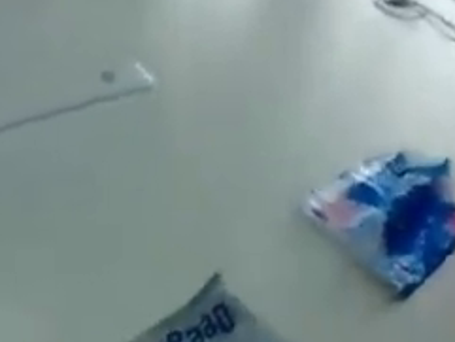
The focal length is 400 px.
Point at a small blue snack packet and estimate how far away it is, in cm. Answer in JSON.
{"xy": [391, 212], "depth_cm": 26.3}
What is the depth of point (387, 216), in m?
0.26
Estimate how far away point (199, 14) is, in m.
0.53
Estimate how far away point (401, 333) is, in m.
0.24
